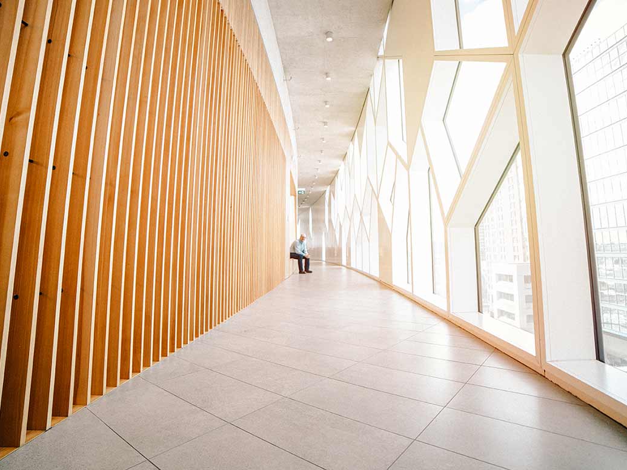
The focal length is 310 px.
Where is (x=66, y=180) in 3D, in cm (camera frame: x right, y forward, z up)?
(-103, 134, 23)

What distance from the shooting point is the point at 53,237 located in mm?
1320

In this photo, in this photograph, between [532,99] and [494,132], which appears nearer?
[532,99]

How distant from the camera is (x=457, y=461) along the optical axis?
95 cm

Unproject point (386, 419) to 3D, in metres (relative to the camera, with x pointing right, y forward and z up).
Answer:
(0.29, 1.20, -0.72)

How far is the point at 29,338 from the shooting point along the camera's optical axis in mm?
1177

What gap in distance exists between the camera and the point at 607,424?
113 cm

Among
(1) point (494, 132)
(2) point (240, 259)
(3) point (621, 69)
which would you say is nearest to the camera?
(3) point (621, 69)

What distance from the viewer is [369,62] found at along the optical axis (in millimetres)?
6442

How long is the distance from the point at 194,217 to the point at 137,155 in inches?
29.8

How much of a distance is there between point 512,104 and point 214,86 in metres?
2.43

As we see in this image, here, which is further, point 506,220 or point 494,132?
point 506,220

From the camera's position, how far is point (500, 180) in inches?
103

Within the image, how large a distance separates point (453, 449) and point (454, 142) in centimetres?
317

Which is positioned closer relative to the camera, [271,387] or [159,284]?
[271,387]

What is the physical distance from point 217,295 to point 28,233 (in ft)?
6.05

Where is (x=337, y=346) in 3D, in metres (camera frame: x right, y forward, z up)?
(0.17, 2.19, -0.79)

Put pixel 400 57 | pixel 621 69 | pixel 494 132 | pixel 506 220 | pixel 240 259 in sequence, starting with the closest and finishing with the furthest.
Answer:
pixel 621 69 → pixel 494 132 → pixel 506 220 → pixel 240 259 → pixel 400 57

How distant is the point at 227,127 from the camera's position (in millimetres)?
3236

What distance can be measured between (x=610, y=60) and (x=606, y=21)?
0.20 m

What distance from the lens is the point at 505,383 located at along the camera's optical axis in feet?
4.99

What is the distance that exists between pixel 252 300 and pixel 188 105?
2.60m

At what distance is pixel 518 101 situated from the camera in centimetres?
179
